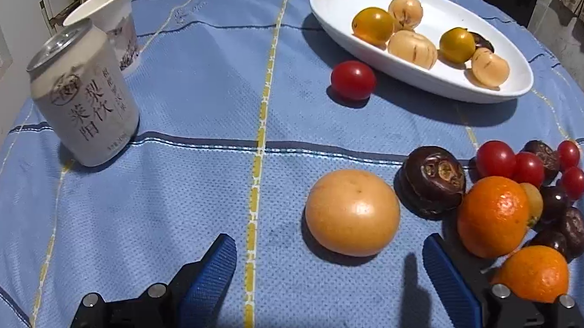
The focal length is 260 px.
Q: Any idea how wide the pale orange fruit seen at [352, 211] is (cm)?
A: 4.4 centimeters, roughly.
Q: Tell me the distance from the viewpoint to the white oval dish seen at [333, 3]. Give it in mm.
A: Depth: 252 millimeters.
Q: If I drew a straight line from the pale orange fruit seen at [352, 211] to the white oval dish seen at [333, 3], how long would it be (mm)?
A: 249 millimeters
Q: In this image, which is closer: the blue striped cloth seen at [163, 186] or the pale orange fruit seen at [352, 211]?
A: The pale orange fruit.
